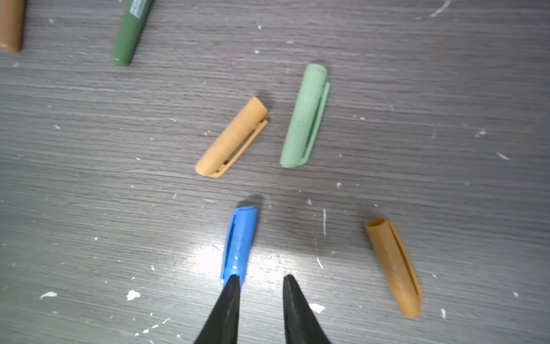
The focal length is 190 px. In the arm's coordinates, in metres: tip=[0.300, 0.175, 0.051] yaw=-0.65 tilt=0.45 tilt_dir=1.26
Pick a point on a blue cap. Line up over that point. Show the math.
Blue cap: pixel (239, 238)
Going straight down, the gripper lands at: (269, 248)
Error right in the picture ≈ -0.019 m
Error up in the picture ≈ 0.010 m
Picture right, in the arm's axes = (cos(yaw), sin(yaw)) = (cos(-0.65), sin(-0.65)) = (0.796, -0.605)
Picture up, in the arm's axes = (-sin(yaw), cos(yaw)) = (0.605, 0.796)
Move = error right × picture right + error up × picture up = -0.019 × (0.796, -0.605) + 0.010 × (0.605, 0.796) = (-0.009, 0.019) m
Goal = tip + move = (0.300, 0.175) + (-0.009, 0.019) = (0.291, 0.194) m
Distance to move = √((-0.009)² + 0.019²) = 0.021 m
Lined up already (within 0.02 m)? 0.021 ≥ 0.02, so no
